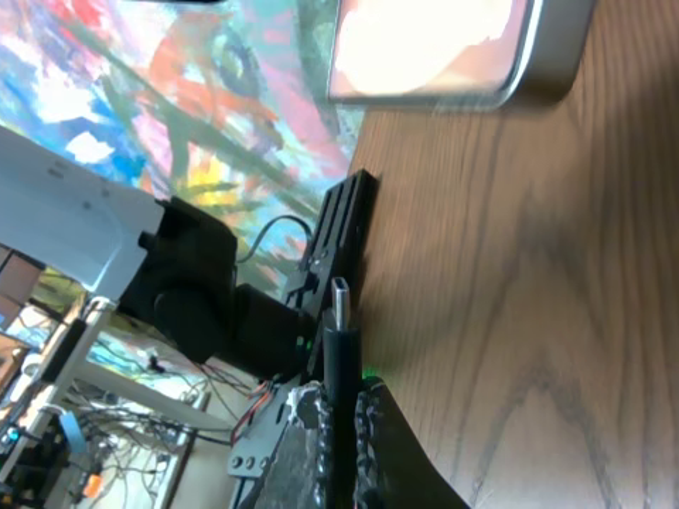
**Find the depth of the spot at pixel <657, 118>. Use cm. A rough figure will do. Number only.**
26

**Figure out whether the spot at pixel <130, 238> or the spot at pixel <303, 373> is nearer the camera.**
spot at pixel <130, 238>

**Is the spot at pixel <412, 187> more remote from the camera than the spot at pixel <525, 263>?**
yes

